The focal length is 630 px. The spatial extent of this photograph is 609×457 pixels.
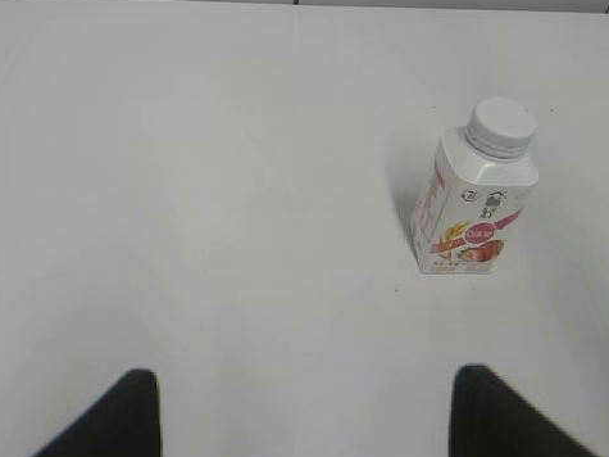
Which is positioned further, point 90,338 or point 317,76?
point 317,76

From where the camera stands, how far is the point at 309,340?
37.5 cm

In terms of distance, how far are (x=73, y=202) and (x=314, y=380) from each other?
0.21 meters

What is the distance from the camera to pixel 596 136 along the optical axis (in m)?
0.53

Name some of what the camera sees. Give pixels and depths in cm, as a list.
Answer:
- bottle (475, 203): 37.1 cm

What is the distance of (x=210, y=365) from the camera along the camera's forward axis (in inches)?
14.13

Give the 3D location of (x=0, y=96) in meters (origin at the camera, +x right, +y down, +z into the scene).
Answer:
(-0.243, -0.105, 0.503)

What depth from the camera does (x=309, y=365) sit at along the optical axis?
0.36 m

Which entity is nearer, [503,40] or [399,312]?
[399,312]

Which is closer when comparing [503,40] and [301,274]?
[301,274]

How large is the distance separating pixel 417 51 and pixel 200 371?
1.234ft

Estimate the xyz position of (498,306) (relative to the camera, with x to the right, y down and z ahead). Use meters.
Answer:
(0.122, 0.049, 0.402)

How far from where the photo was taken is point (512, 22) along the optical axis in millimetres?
635

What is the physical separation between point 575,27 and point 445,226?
1.198 feet

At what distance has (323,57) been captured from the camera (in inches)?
22.57

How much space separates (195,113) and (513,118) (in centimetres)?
25.5

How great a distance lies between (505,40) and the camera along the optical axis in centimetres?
61.3

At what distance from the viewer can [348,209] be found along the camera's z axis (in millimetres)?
449
